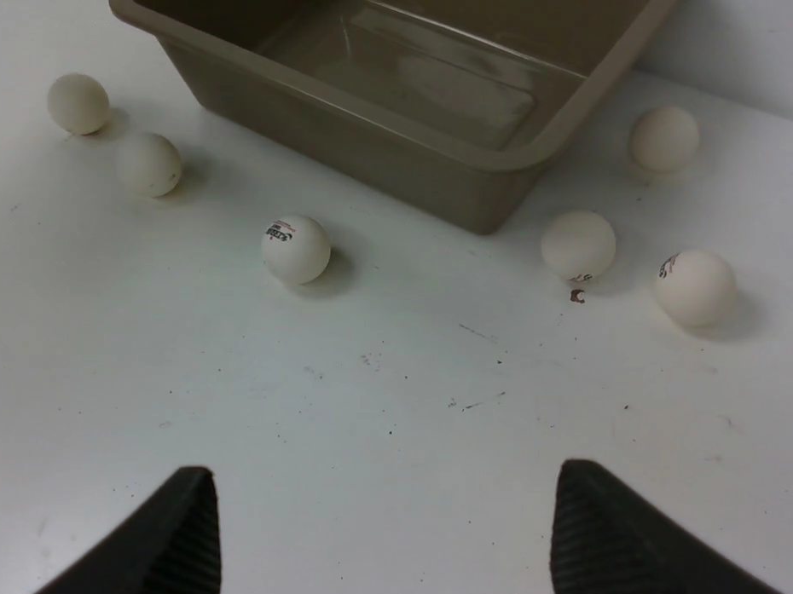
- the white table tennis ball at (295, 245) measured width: 3.8 centimetres.
